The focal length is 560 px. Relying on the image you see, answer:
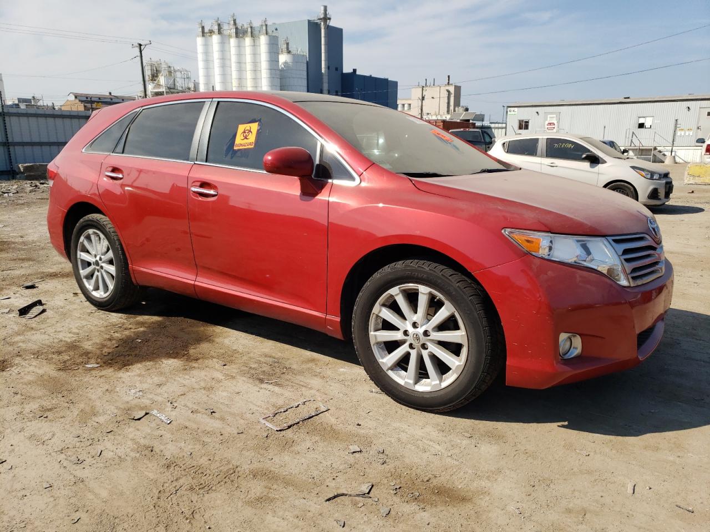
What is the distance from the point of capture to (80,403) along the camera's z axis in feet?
10.1

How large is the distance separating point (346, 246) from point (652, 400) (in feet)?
6.21

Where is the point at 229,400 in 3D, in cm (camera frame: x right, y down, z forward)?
(-70, 75, 310)

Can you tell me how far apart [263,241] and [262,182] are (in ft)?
1.20

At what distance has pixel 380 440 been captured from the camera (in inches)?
107

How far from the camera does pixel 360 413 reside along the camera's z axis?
2.98m

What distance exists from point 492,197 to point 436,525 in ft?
5.14

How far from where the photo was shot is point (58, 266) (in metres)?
6.35

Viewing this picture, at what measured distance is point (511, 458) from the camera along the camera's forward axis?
2.56 m

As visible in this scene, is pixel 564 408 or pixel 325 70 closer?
pixel 564 408

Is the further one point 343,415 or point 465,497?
point 343,415

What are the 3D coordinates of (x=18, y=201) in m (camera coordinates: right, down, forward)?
(-7.84, -1.50, 13.04)

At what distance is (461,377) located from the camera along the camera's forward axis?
277 cm

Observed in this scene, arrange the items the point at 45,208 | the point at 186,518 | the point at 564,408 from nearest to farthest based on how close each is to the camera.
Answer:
the point at 186,518
the point at 564,408
the point at 45,208

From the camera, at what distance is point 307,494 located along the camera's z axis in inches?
90.2

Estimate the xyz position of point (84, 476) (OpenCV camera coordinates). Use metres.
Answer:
(-1.16, 0.90, 2.40)

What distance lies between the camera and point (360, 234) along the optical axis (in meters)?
3.00

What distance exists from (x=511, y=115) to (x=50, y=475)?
4569 centimetres

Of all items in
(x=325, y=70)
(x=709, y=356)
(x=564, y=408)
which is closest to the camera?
(x=564, y=408)

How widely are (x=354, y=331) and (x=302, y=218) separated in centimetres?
71

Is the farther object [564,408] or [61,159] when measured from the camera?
[61,159]

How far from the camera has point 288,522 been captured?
212 cm

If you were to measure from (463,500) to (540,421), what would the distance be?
0.83 metres
